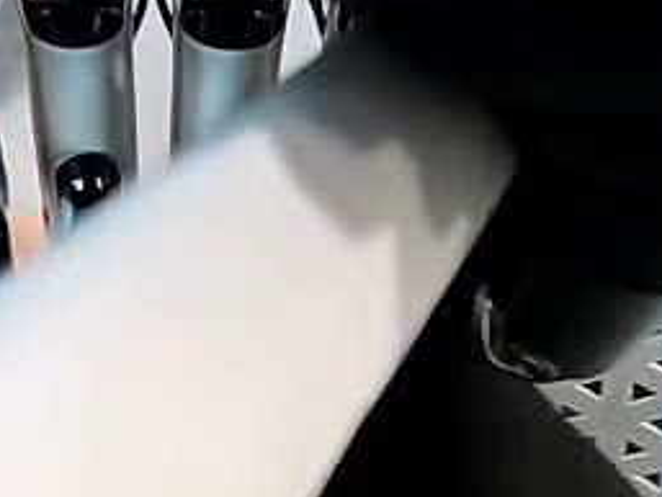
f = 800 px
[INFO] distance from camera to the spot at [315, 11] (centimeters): 11.6
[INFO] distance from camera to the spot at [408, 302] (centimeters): 7.7
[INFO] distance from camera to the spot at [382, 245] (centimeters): 7.6
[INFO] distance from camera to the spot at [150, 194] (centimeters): 6.2
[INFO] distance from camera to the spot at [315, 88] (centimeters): 7.8
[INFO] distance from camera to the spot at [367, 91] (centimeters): 8.1
